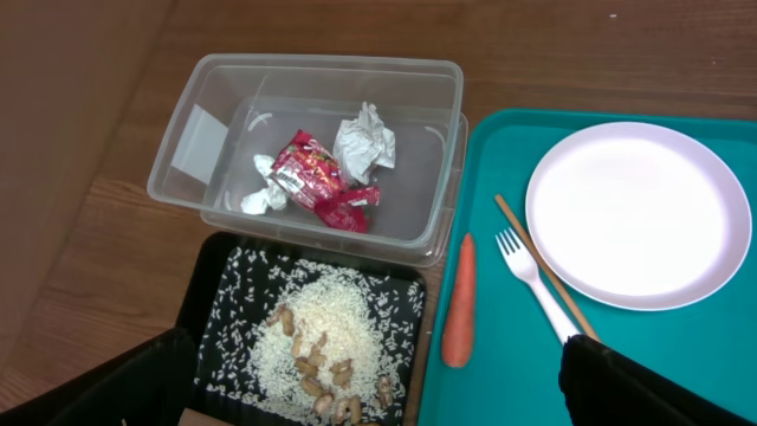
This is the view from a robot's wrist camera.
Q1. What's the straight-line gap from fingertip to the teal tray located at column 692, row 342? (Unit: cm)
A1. Something like 37.1 centimeters.

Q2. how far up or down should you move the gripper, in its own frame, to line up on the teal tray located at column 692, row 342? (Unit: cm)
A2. In gripper coordinates, the vertical correction needed to align with the teal tray located at column 692, row 342 is 17.5 centimeters down.

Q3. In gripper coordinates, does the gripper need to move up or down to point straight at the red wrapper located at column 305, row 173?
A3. For pointing at the red wrapper located at column 305, row 173, the required vertical shift in gripper coordinates is down.

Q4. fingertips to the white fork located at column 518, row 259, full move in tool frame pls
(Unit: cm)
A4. The fingertips will meet the white fork located at column 518, row 259 after a gripper-frame move of 13.8 centimeters right, 13.7 centimeters down and 25.4 centimeters forward.

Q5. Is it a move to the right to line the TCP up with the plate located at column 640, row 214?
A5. yep

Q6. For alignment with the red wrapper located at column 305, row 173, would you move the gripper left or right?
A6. Left, no doubt.

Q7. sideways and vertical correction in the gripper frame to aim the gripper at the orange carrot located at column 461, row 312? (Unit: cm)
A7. To line the gripper up with the orange carrot located at column 461, row 312 in its own frame, it should move 7.9 centimeters right and 17.5 centimeters down.

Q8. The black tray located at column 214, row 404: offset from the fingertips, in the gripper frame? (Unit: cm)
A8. Using the gripper's own axes, the move from the fingertips to the black tray located at column 214, row 404 is 18.3 centimeters left, 30.3 centimeters down and 21.6 centimeters forward.

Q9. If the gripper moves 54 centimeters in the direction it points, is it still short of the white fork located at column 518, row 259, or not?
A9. nope

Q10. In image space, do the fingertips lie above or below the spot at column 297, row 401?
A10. In the picture, the fingertips are above the spot at column 297, row 401.

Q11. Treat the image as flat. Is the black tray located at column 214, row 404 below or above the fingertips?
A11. The black tray located at column 214, row 404 appears below the fingertips in the image.

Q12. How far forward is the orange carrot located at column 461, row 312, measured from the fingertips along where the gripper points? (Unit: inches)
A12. 8.6 inches or so.

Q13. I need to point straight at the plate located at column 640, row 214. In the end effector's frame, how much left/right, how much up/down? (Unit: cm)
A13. To line the gripper up with the plate located at column 640, row 214 in its own frame, it should move 25.4 centimeters right and 9.2 centimeters down.

